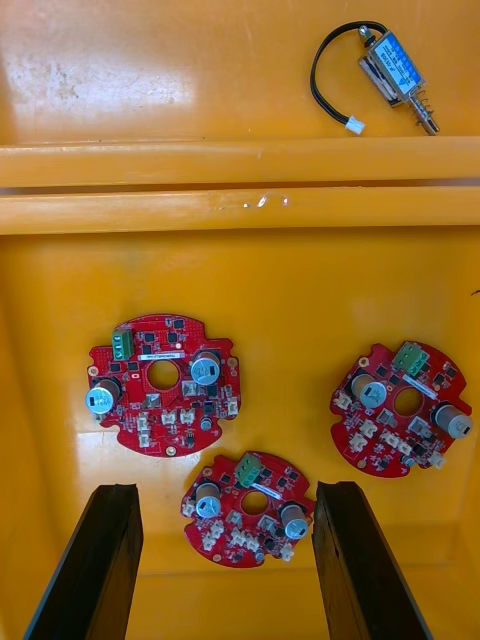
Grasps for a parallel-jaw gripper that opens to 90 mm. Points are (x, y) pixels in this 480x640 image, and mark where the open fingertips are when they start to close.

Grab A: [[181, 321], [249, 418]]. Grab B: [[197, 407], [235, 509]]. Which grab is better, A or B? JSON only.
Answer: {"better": "A", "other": "finger_hits_object"}

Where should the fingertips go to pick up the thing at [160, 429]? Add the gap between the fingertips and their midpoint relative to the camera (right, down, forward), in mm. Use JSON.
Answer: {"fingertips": [[190, 329], [210, 454]], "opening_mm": 90, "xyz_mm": [-18, 53, 245]}

